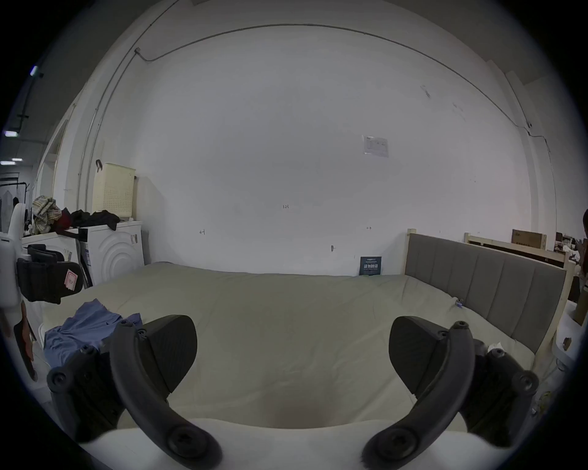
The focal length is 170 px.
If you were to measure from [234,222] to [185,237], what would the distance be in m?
0.46

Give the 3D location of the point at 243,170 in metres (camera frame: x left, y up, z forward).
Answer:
(0.364, 0.469, 1.174)

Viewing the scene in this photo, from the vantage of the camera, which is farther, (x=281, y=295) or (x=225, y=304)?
(x=281, y=295)

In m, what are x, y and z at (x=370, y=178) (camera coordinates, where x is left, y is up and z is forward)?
(-0.565, 0.418, 1.162)

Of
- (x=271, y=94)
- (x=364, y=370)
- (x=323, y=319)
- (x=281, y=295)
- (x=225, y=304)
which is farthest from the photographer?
(x=271, y=94)

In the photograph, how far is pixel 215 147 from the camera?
45.60 inches

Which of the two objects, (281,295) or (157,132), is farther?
(157,132)

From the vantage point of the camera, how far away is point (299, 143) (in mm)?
1147

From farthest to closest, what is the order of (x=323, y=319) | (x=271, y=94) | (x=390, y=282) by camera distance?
(x=271, y=94)
(x=390, y=282)
(x=323, y=319)

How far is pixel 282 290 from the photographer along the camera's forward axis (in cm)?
88.8

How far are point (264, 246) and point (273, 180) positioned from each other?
1.535ft

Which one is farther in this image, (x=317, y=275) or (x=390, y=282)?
(x=317, y=275)

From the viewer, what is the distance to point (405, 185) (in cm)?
115.8

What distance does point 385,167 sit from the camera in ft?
3.77

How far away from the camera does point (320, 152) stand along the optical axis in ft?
3.78

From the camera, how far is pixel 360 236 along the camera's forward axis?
1205mm

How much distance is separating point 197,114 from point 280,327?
5.569ft

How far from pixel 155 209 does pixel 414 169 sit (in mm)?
2237

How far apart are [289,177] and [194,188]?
75.4cm

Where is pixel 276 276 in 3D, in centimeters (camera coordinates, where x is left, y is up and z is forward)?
(11.8, -26.7, 111.5)

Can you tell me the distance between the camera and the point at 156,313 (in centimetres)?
51.6

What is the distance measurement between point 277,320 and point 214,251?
85.3 centimetres

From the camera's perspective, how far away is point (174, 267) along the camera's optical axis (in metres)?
1.09
